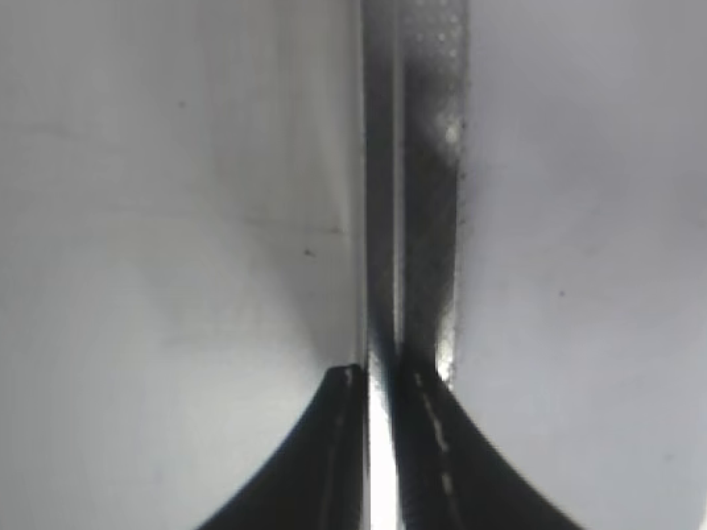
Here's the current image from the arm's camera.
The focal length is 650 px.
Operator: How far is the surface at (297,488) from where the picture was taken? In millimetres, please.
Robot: 79
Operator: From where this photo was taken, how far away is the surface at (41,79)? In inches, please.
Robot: 3.7
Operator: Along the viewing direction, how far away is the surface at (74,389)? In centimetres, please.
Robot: 11.2
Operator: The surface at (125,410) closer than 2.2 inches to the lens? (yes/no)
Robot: No.
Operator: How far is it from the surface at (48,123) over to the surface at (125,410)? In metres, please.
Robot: 0.049
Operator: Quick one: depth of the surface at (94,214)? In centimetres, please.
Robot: 10.2
